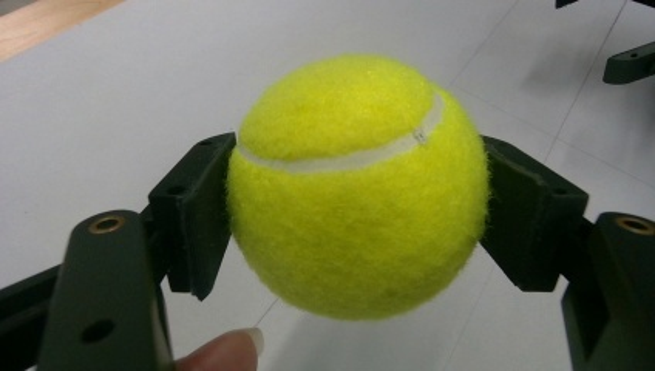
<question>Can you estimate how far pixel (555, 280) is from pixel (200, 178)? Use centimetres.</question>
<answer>Roughly 9.2cm.</answer>
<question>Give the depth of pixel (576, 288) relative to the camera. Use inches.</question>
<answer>The depth is 2.9in.</answer>
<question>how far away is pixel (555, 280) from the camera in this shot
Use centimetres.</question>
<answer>About 8.3cm.</answer>
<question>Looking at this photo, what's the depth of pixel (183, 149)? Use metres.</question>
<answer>0.235m from the camera.</answer>
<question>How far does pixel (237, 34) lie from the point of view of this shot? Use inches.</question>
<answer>Pixel (237, 34) sits about 12.0in away.</answer>
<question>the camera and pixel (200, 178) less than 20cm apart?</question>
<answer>yes</answer>
